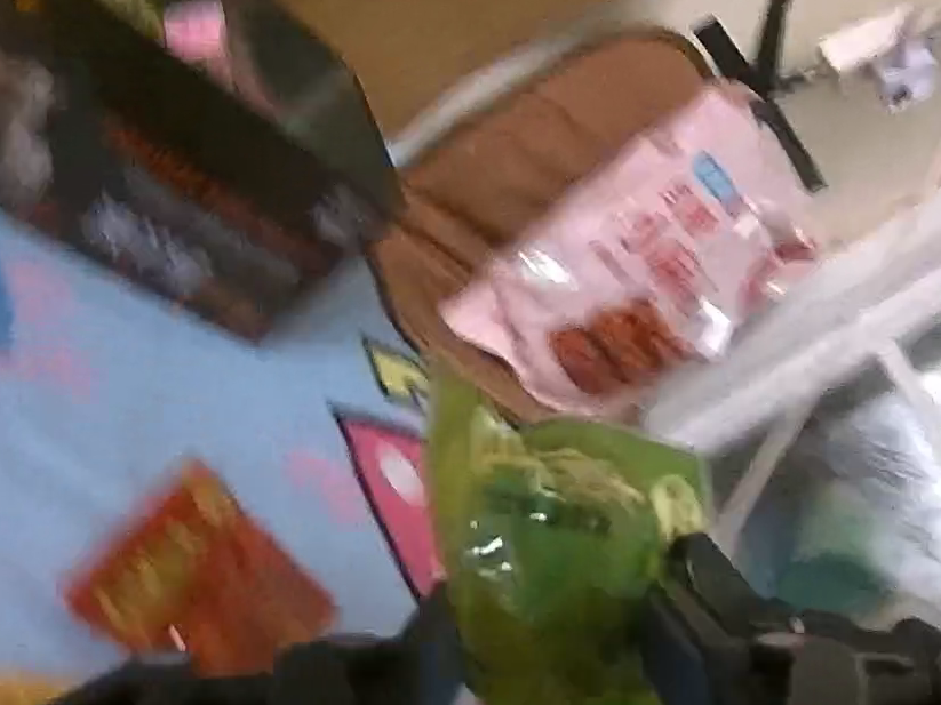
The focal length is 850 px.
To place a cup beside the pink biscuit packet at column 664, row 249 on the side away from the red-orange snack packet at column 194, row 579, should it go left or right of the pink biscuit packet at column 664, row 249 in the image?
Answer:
right
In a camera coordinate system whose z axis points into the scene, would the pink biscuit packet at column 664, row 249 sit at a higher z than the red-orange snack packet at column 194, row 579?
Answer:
yes
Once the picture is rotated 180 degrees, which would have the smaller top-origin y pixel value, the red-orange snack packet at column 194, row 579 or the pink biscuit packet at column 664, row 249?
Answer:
the red-orange snack packet
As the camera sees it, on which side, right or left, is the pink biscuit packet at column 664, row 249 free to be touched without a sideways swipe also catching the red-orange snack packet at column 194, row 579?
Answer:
right
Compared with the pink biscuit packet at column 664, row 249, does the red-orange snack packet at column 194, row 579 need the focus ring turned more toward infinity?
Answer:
no
